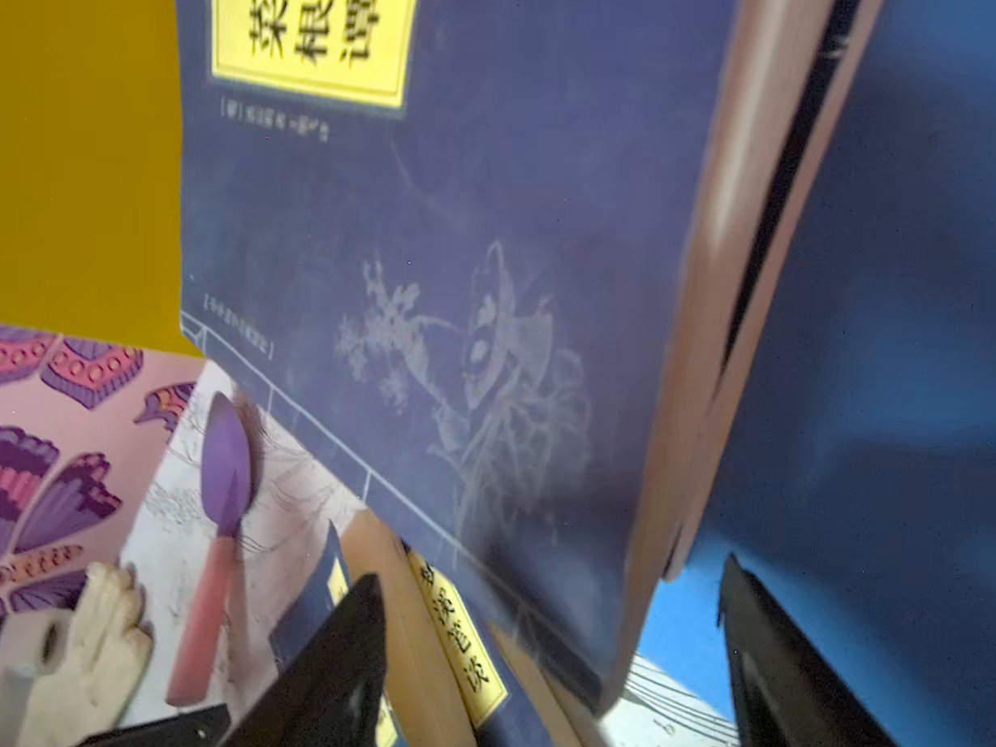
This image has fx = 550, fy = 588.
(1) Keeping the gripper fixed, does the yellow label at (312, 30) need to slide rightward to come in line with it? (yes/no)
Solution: Yes
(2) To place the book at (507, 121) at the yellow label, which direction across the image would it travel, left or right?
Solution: Left
